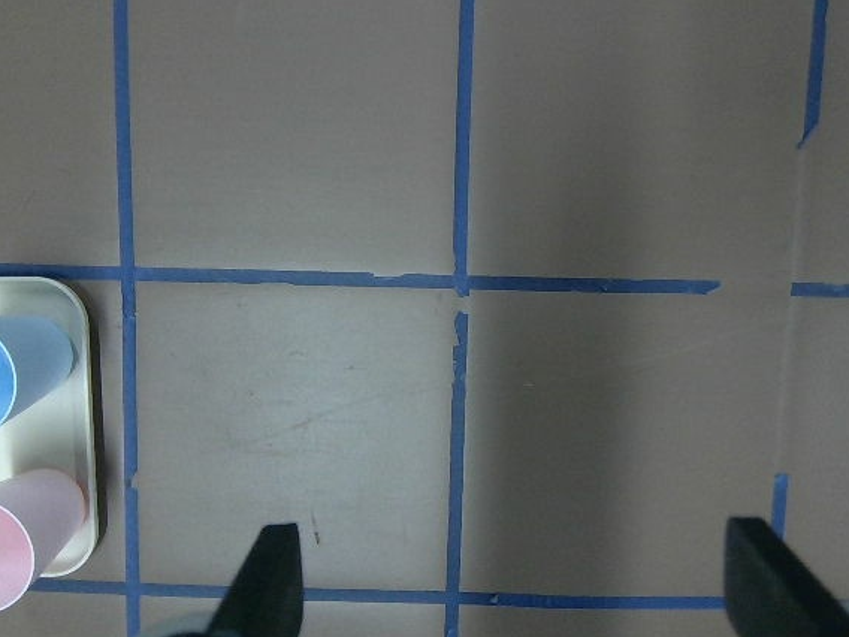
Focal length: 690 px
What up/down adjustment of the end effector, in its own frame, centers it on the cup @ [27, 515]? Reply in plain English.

Move 11.8 centimetres down.

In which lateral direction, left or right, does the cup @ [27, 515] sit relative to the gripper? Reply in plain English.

left

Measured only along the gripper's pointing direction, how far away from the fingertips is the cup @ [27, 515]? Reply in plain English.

Estimated 26.4 centimetres.

